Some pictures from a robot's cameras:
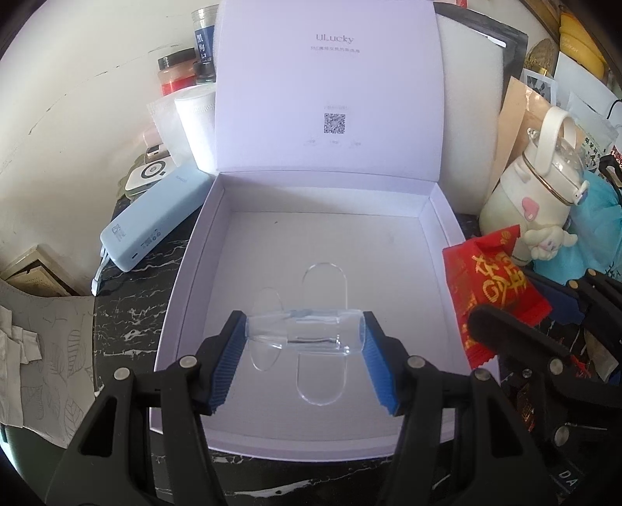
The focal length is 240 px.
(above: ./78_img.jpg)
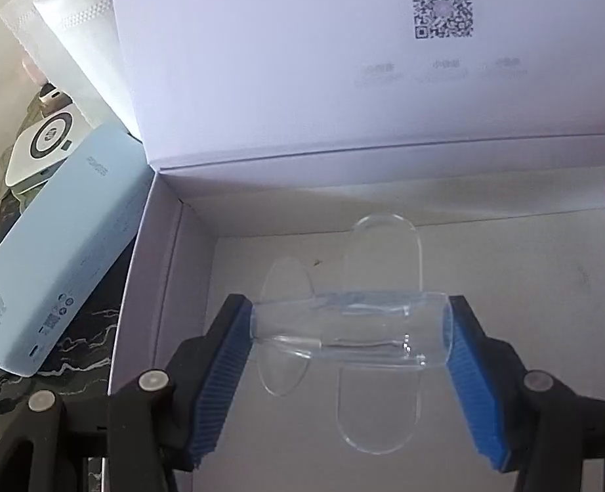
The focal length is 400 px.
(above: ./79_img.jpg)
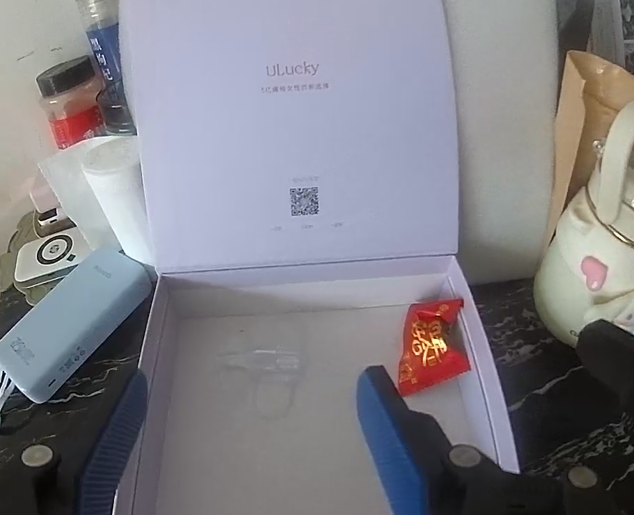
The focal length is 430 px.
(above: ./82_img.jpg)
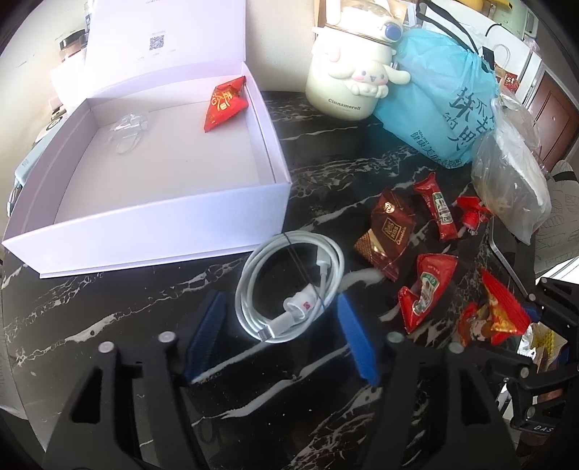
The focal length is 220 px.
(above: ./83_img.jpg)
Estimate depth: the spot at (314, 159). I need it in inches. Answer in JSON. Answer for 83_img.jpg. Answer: {"result_in": 8.0}
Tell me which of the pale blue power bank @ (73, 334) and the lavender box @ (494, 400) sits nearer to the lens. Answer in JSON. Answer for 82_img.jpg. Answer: {"result": "lavender box"}
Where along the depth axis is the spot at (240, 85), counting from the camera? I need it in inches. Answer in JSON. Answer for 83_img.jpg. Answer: {"result_in": 8.1}
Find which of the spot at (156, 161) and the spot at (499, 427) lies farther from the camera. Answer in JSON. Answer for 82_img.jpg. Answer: {"result": "spot at (156, 161)"}
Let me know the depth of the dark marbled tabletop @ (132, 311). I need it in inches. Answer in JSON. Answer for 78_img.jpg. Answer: {"result_in": 7.5}
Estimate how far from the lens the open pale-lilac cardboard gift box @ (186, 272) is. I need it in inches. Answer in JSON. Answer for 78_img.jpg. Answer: {"result_in": 6.4}
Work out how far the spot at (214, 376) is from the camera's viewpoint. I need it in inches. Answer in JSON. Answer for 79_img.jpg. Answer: {"result_in": 3.4}
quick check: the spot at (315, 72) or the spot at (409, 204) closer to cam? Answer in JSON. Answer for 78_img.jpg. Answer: {"result": "spot at (315, 72)"}
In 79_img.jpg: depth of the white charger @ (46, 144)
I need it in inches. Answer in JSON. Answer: {"result_in": 9.5}
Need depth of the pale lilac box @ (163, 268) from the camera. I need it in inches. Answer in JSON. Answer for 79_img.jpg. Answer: {"result_in": 5.9}
